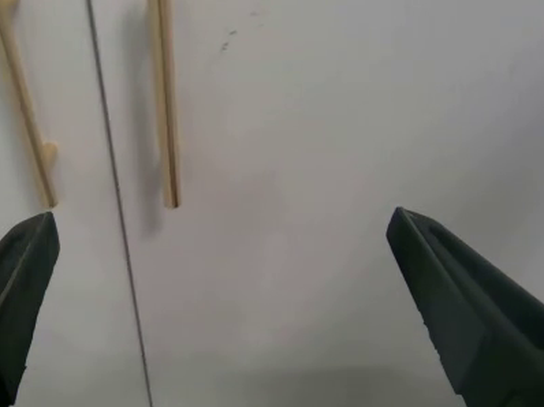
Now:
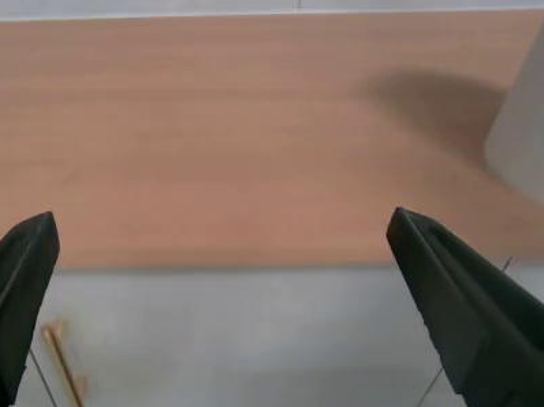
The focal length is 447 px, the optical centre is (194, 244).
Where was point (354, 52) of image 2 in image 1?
out of view
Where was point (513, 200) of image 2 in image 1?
out of view
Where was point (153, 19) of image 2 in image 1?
out of view
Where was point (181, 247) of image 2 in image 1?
out of view
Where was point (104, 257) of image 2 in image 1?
out of view
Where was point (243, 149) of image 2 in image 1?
out of view
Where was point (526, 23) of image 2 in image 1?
out of view
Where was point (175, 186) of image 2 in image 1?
out of view
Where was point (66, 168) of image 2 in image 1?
out of view
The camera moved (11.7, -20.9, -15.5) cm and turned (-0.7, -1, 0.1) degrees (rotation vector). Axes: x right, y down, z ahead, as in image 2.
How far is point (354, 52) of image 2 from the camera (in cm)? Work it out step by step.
Same point in image 1: out of view, so can't triangulate
Depth: about 61.8 cm
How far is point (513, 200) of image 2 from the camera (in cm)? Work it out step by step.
Same point in image 1: out of view, so can't triangulate
Depth: about 33.3 cm
